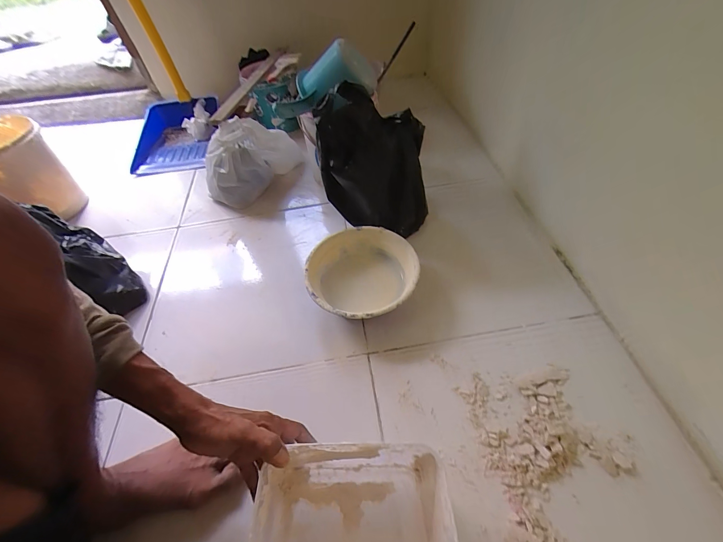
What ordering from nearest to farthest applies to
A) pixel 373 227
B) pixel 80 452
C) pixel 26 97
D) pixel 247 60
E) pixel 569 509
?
pixel 80 452 → pixel 569 509 → pixel 373 227 → pixel 247 60 → pixel 26 97

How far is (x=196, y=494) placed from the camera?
39.6cm

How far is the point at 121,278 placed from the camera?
61.3 cm

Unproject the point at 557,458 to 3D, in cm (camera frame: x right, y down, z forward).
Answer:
(25.6, 24.5, 41.2)

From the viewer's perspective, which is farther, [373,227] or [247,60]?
[247,60]

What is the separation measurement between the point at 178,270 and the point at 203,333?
210 mm

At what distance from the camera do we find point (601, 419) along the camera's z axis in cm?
44.1

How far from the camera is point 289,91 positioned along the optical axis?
92.1 cm

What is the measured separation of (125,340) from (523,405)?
1.701 feet

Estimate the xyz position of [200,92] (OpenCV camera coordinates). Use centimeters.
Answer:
(-57.0, -63.2, 111.4)

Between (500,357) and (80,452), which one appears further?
(500,357)

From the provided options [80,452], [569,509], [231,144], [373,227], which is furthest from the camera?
[231,144]

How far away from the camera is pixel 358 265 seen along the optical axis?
24.48 inches

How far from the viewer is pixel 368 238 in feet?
2.040

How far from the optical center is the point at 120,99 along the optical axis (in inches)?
46.37

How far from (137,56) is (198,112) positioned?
0.351 meters

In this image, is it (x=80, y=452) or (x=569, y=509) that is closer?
(x=80, y=452)

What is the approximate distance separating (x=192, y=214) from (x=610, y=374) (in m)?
0.930

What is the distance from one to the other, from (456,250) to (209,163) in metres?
0.640

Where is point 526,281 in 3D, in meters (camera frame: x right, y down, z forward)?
(0.310, 0.018, 0.591)

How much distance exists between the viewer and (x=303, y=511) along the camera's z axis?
14.51 inches

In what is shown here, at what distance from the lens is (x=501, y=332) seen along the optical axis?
1.744 ft

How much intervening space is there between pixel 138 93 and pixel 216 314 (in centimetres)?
107.5
